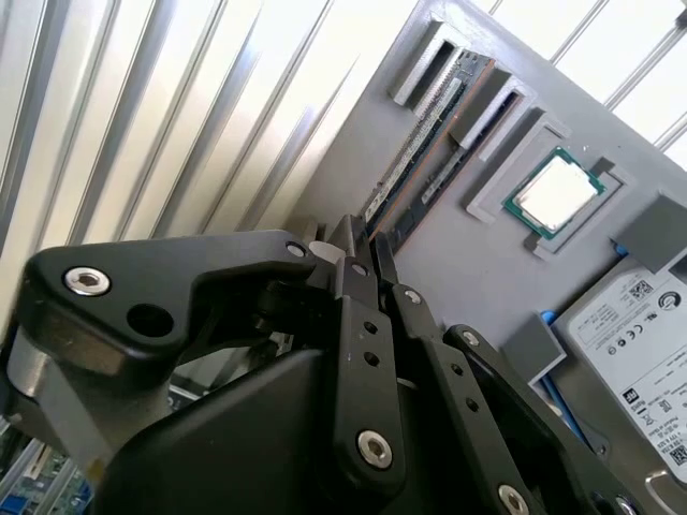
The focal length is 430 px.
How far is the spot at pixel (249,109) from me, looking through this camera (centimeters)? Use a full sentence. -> The spot at pixel (249,109) is at a depth of 21.0 centimeters.
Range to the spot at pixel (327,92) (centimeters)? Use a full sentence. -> The estimated depth of the spot at pixel (327,92) from the camera is 20.4 centimeters.
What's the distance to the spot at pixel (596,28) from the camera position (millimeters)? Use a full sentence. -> In camera coordinates, the spot at pixel (596,28) has a depth of 191 millimeters.
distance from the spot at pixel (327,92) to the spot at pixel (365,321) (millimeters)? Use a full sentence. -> The 3D distance between the spot at pixel (327,92) and the spot at pixel (365,321) comes to 145 millimeters.
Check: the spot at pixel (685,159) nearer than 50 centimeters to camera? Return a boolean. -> True
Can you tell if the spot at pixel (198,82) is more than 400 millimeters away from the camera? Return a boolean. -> False
